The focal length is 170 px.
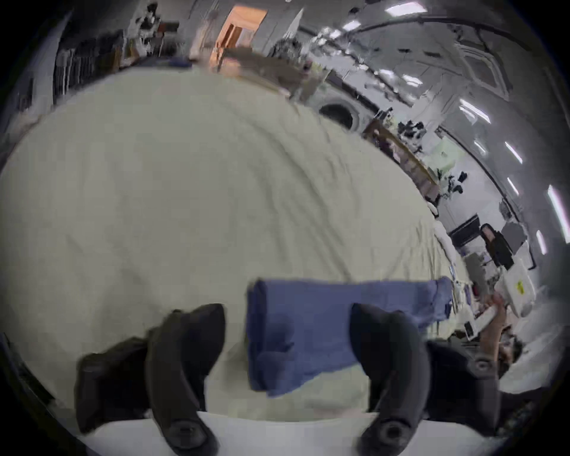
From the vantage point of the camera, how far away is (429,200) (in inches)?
124.30

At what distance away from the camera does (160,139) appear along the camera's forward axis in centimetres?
18.9

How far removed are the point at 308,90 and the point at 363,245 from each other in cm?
146.6

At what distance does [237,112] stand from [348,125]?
1374 mm

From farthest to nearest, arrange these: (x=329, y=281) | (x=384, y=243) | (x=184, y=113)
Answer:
(x=384, y=243) > (x=184, y=113) > (x=329, y=281)

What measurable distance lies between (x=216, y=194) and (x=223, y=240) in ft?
0.200

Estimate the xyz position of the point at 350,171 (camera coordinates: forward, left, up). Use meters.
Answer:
(0.438, -0.184, 0.161)

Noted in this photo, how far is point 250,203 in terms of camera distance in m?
0.211

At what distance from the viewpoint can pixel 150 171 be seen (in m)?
0.160

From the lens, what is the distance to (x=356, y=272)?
247mm

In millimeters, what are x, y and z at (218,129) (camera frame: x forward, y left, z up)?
(262, 122, 183)

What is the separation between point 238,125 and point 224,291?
12.39 inches

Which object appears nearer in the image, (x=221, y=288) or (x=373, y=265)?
(x=221, y=288)

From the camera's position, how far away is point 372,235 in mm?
324

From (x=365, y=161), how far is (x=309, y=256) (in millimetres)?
548

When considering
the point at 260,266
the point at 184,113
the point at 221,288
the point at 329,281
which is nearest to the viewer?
the point at 221,288

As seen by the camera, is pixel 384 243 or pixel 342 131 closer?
pixel 384 243

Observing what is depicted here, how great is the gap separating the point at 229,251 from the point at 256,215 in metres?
0.059

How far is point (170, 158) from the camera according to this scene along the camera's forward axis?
183 mm

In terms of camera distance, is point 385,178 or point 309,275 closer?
point 309,275

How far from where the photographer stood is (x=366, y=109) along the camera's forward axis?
3.692ft

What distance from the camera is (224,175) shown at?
0.213m

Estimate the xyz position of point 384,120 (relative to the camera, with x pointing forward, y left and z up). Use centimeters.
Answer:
(488.6, -377.9, 414.9)
